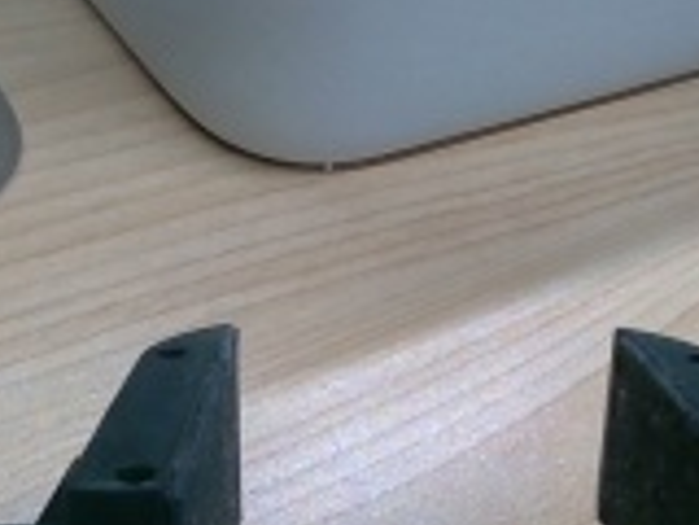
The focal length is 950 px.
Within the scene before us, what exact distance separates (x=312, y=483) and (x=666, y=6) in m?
0.142

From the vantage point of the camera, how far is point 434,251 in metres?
0.183

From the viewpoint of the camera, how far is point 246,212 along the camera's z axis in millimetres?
179

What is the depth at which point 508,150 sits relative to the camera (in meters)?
0.213

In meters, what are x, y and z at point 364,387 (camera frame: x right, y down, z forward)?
(0.002, 0.021, 0.154)

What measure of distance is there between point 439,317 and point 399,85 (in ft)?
0.146

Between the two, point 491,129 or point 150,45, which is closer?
point 150,45

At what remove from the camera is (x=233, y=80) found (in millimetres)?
174

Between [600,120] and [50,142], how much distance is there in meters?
0.128

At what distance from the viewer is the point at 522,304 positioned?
0.584 feet

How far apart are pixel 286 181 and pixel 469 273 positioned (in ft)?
0.131

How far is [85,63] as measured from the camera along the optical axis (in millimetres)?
200

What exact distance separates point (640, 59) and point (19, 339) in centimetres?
15.6

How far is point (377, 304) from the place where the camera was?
6.66 inches

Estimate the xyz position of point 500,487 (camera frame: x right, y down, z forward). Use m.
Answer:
(0.023, 0.035, 0.146)

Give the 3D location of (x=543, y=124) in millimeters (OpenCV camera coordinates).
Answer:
(45, -31, 225)

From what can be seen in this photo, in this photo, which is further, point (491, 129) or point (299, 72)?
point (491, 129)

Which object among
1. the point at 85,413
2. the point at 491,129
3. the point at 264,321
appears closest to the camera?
the point at 85,413

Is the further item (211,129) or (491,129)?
(491,129)

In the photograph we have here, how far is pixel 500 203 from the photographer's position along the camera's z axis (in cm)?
19.9

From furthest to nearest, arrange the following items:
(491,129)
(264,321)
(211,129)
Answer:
(491,129)
(211,129)
(264,321)

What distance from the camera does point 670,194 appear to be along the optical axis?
216 millimetres
